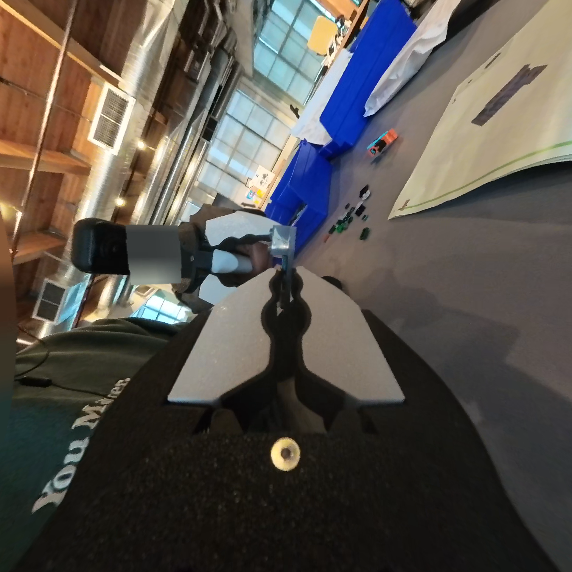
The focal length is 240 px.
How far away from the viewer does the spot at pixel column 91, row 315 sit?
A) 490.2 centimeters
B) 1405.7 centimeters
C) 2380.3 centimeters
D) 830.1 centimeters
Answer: A
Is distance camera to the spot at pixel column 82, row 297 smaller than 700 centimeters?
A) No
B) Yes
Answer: B
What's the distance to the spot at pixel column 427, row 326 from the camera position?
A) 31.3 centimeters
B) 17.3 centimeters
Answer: B
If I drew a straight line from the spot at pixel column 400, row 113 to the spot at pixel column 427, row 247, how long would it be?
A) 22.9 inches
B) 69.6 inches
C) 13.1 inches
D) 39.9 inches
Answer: C
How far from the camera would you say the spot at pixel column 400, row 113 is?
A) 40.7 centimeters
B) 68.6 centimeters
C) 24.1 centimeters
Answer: A
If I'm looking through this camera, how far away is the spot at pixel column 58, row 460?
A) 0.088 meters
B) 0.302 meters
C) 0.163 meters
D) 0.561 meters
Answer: C
